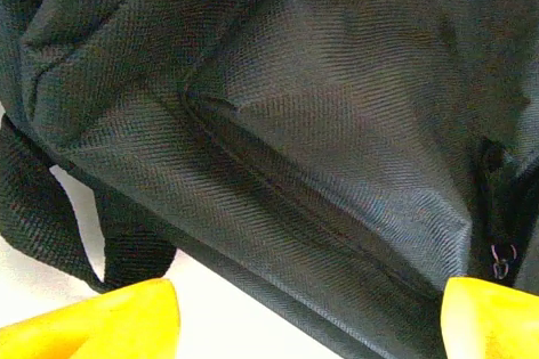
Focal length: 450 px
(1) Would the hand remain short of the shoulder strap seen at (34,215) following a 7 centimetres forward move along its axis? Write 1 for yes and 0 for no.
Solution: 0
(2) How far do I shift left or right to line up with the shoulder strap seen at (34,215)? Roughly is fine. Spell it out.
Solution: Left by seven centimetres
